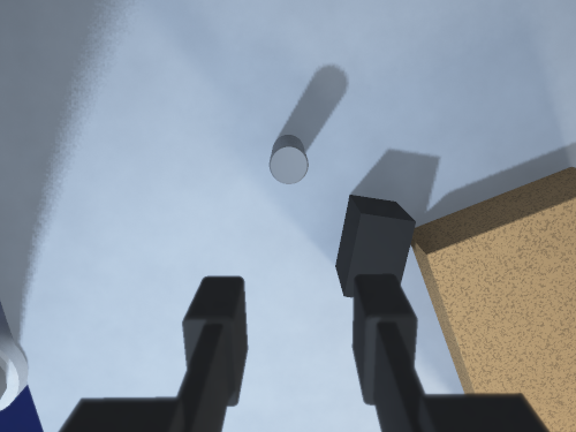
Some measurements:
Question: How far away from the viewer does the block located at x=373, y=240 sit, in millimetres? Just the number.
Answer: 365

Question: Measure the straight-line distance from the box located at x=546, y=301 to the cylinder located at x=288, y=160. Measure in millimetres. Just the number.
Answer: 255

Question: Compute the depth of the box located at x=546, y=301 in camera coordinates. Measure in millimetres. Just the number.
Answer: 382

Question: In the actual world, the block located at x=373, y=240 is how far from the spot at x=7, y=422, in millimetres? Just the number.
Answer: 1769

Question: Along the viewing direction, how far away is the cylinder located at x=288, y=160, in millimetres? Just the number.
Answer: 331

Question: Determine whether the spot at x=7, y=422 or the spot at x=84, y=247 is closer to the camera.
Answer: spot at x=84, y=247

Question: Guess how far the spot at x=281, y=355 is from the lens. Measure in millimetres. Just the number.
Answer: 471

